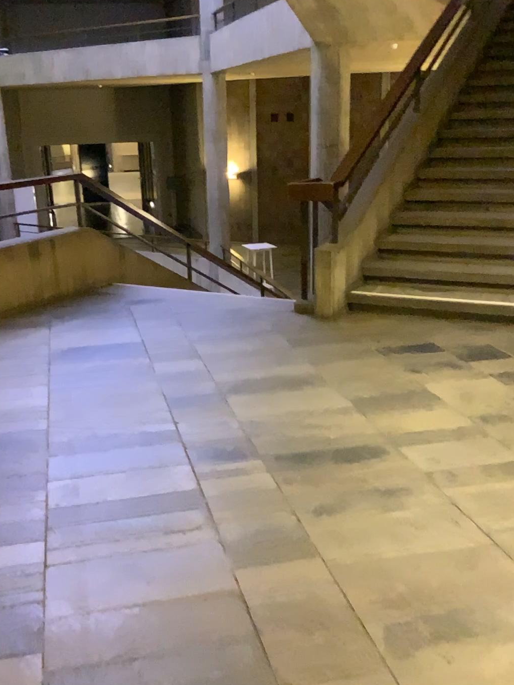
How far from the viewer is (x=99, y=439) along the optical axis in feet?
11.9

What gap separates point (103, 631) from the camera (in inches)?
89.5

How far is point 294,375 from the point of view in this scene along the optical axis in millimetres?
4431

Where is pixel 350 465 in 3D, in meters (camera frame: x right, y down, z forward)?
(0.39, 0.52, 3.32)

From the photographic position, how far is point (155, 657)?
2.16 m

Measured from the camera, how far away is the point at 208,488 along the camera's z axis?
3.15 metres

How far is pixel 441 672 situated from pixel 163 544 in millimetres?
1061

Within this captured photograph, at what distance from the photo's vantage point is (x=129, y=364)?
15.4 ft

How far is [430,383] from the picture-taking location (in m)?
4.26

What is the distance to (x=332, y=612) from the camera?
2348 mm

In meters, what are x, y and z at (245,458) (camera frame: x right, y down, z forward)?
(-0.05, 0.50, 3.41)

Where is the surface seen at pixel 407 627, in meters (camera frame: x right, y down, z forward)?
(0.43, 0.82, 2.28)

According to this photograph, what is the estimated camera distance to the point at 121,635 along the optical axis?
2.26 metres
